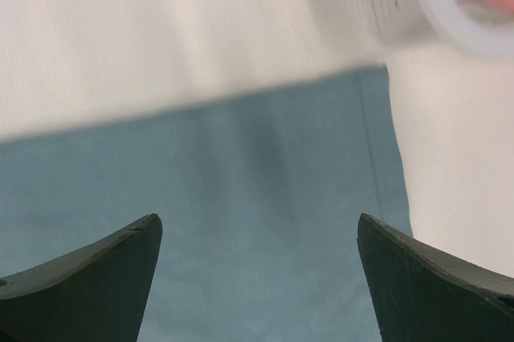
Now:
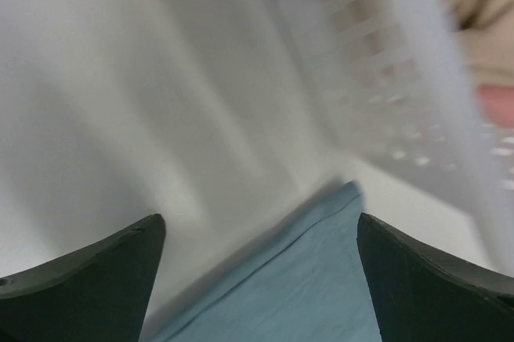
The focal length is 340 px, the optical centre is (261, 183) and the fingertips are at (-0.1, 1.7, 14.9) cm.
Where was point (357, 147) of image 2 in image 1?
[379, 28]
